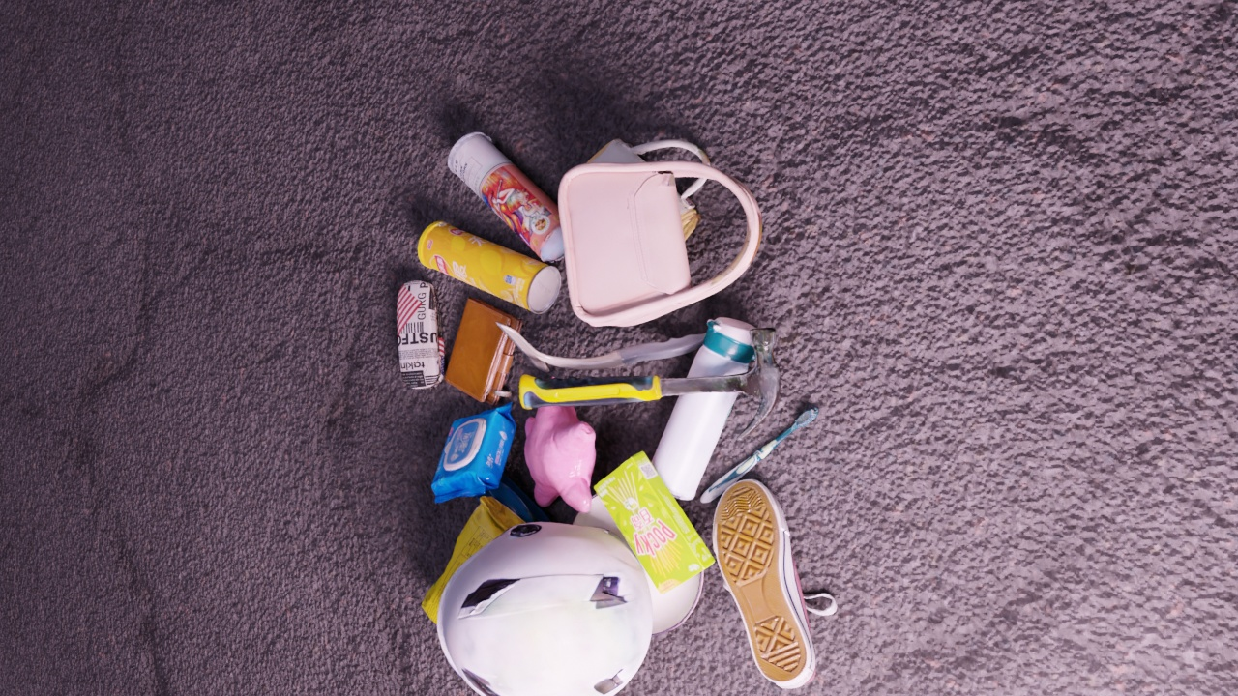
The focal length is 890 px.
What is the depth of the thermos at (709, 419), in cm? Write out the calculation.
Opposite edges: (740, 321), (671, 493)
Physical size across the view ≈ 22.5 cm
Size in pixels = √((740 − 671)² + (493 − 321)²) = 185 px
Depth = focal length × physical size ÷ size in pixels = 890 × 22.5 ÷ 185 = 108.2 cm
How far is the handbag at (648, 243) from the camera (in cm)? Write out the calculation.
Opposite edges: (561, 230), (762, 230)
Physical size across the view ≈ 23.6 cm
Size in pixels = 762 − 561 = 201 px
Depth = focal length × physical size ÷ size in pixels = 890 × 23.6 ÷ 201 = 104.5 cm
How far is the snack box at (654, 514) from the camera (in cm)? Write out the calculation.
Opposite edges: (615, 469), (689, 578)
Physical size across the view ≈ 15.9 cm
Size in pixels = √((689 − 615)² + (578 − 469)²) = 132 px
Depth = focal length × physical size ÷ size in pixels = 890 × 15.9 ÷ 132 = 107.2 cm
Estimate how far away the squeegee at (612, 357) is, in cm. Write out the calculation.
Opposite edges: (498, 327), (704, 337)
Physical size across the view ≈ 25.8 cm
Size in pixels = √((704 − 498)² + (337 − 327)²) = 206 px
Depth = focal length × physical size ÷ size in pixels = 890 × 25.8 ÷ 206 = 111.5 cm
